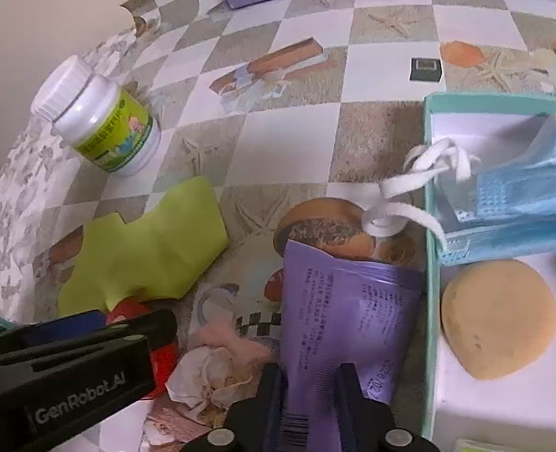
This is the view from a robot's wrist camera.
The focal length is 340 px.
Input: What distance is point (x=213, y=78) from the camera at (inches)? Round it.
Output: Its depth is about 11 in.
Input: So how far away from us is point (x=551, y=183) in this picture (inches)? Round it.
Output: About 4 in from the camera.
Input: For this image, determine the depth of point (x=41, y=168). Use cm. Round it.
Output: 37 cm from the camera.
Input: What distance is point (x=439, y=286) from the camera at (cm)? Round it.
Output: It's about 12 cm away.
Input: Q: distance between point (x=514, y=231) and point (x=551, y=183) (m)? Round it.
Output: That's roughly 0.02 m.
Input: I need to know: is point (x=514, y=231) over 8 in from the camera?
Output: no
